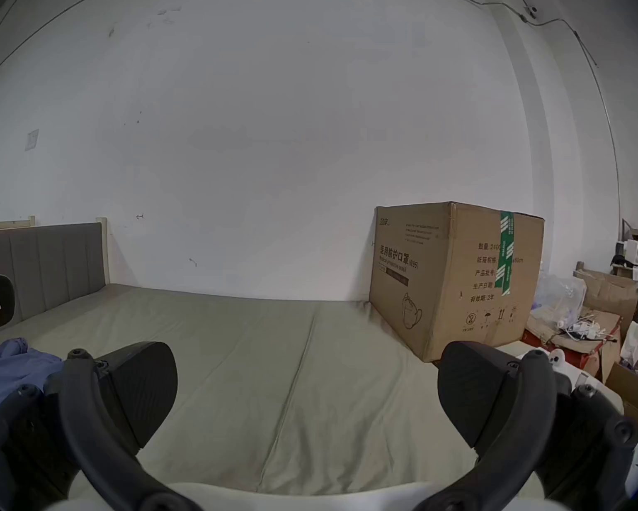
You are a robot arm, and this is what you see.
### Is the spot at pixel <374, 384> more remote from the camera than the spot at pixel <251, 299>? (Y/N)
N

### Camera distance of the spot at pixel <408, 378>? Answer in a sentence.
Measured from the camera, the spot at pixel <408, 378> is 0.573 meters away.

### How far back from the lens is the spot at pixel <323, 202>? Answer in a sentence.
In this image, the depth of the spot at pixel <323, 202> is roughly 1.132 meters.

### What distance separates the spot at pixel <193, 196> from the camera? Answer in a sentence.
In this image, the depth of the spot at pixel <193, 196> is roughly 1.034 meters.

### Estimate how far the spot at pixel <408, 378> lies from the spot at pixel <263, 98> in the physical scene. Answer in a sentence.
The Euclidean distance from the spot at pixel <263, 98> to the spot at pixel <408, 378> measures 1.320 meters.

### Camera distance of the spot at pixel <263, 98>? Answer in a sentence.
The distance between the lens and the spot at pixel <263, 98> is 0.992 meters.

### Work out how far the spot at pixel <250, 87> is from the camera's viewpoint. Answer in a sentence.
Along the camera's viewing axis, the spot at pixel <250, 87> is 0.970 meters out.

